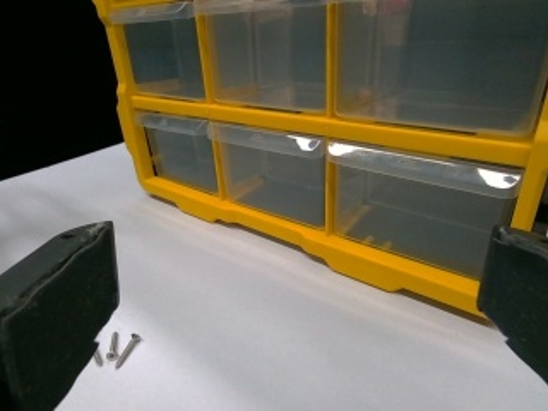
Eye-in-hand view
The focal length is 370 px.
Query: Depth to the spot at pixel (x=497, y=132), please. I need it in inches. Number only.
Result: 7.9
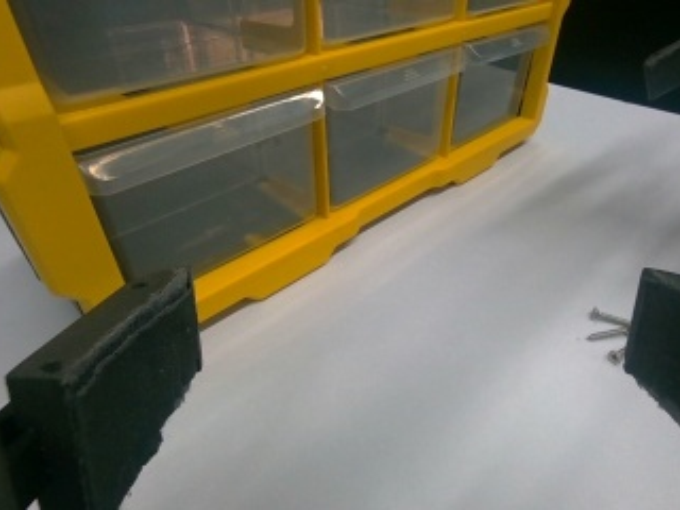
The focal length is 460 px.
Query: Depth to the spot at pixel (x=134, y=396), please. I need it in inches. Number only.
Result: 2.8
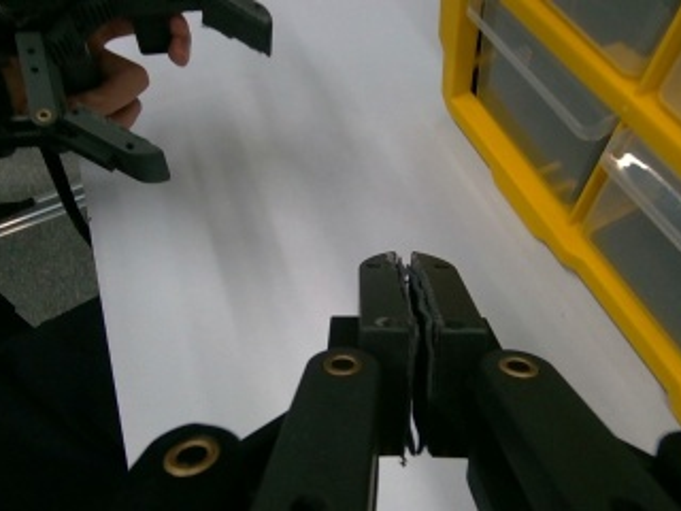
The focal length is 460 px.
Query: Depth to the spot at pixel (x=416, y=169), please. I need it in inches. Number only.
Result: 12.8
